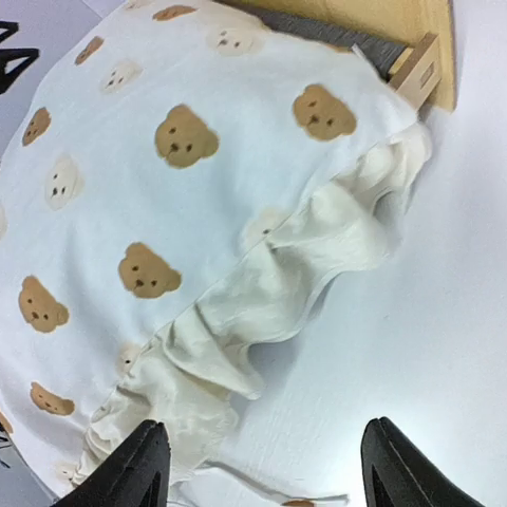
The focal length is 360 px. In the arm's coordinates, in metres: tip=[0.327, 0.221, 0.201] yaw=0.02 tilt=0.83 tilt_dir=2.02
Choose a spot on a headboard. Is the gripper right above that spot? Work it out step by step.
Headboard: pixel (417, 23)
Going straight down, the gripper lands at: (375, 379)
Error right in the image ~ 0.081 m
Error up in the image ~ 0.247 m
Image right, in the arm's axes = (cos(yaw), sin(yaw)) = (cos(0.02), sin(0.02)) = (1.000, 0.020)
Image up, in the arm's axes = (-sin(yaw), cos(yaw)) = (-0.020, 1.000)
Move = error right * image right + error up * image up = 0.081 * (1.000, 0.020) + 0.247 * (-0.020, 1.000) = (0.076, 0.249) m
Target = tip + move = (0.327, 0.221) + (0.076, 0.249) = (0.403, 0.470) m
Length of the move = sqrt(0.076**2 + 0.249**2) = 0.260 m
Lined up (within 0.02 m)? 0.260 >= 0.02, so no
